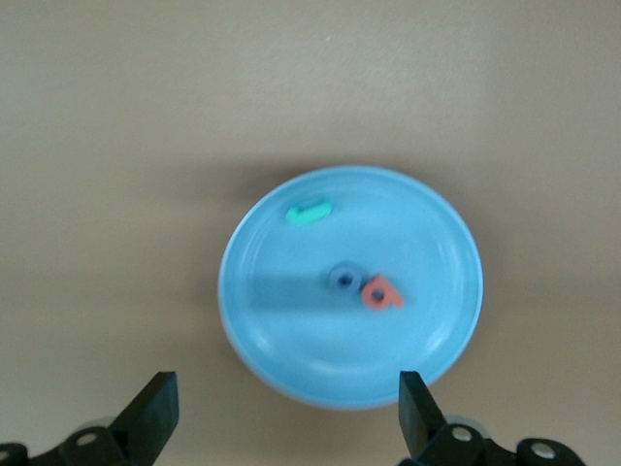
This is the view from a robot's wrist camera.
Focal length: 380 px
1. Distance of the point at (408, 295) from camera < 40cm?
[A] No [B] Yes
[B] Yes
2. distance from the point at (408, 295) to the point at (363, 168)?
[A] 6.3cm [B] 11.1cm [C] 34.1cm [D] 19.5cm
[B] 11.1cm
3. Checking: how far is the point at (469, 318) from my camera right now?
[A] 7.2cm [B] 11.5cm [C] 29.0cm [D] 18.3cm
[C] 29.0cm
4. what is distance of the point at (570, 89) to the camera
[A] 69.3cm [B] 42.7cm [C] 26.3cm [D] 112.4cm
[C] 26.3cm
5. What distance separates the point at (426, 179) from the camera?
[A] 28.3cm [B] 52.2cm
[A] 28.3cm
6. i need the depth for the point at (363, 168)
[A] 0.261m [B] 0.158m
[A] 0.261m
